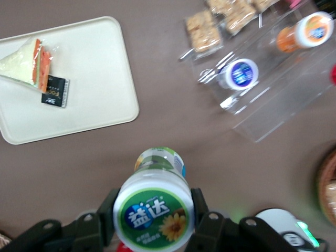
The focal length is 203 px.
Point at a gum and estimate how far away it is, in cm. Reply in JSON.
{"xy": [153, 210], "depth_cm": 12.8}
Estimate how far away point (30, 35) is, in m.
0.506
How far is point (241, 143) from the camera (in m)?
0.560
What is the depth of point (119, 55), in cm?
51.6
